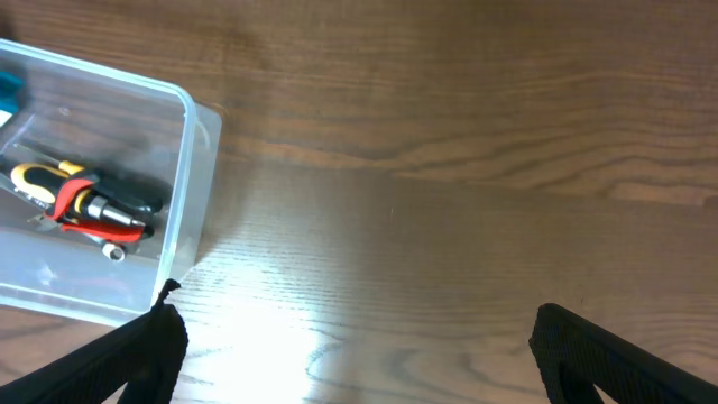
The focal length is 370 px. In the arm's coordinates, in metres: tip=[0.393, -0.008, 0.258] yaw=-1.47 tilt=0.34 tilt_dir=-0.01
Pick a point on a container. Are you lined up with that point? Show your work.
Container: at (106, 118)
Spot straight below the gripper: (345, 209)
Error right in the image ~ -0.231 m
Error up in the image ~ 0.087 m
Image right, in the arm's axes = (cos(yaw), sin(yaw)) = (cos(-1.47), sin(-1.47)) = (0.101, -0.995)
Image up, in the arm's axes = (-sin(yaw), cos(yaw)) = (0.995, 0.101)
Move = error right * image right + error up * image up = -0.231 * (0.101, -0.995) + 0.087 * (0.995, 0.101) = (0.063, 0.239) m
Goal = tip + move = (0.393, -0.008) + (0.063, 0.239) = (0.456, 0.231) m
Length of the move = sqrt(0.063**2 + 0.239**2) = 0.247 m
Lined up (within 0.02 m)? 0.247 >= 0.02, so no
